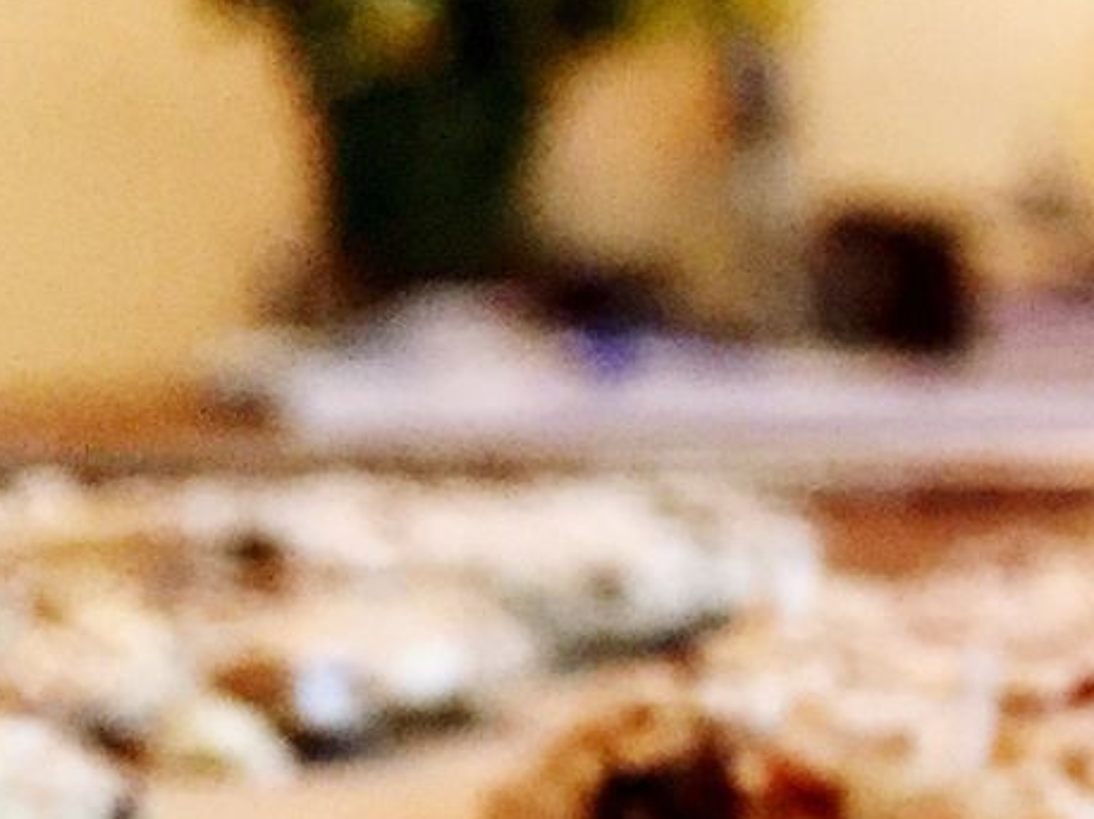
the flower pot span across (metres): 0.07
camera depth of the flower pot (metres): 1.22
